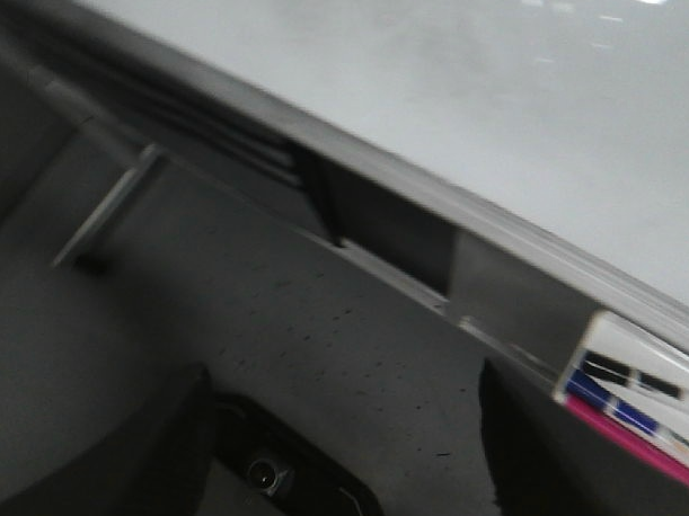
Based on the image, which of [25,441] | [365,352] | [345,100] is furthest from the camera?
[25,441]

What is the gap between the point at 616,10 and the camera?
0.702 feet

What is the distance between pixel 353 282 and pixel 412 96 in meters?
0.893

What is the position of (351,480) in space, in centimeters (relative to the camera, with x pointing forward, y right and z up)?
(99.2, 1.2, -39.5)

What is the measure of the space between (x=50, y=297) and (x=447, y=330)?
896 millimetres

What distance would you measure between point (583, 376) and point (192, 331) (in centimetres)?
94.7

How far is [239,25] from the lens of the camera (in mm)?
310

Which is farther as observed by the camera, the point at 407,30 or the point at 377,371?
the point at 377,371

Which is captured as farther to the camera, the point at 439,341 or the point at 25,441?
the point at 25,441

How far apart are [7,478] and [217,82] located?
1.183m

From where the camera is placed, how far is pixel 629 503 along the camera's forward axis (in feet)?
0.222

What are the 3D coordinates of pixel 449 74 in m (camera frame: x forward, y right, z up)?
(0.261, 0.050, 0.087)

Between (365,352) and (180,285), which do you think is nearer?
(365,352)

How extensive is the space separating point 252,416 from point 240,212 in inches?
18.39

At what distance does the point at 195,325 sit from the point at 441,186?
100.2 centimetres

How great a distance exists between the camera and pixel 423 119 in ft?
0.913

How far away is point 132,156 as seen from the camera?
1193 millimetres

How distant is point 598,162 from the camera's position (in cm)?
24.3

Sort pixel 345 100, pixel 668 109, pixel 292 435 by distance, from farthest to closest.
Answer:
pixel 292 435 → pixel 345 100 → pixel 668 109

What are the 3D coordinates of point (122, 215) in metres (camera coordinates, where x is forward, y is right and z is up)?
(1.302, -0.521, 0.099)

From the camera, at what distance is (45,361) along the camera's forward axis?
123.4cm

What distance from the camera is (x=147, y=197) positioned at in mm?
1308

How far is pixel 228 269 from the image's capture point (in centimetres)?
122.5
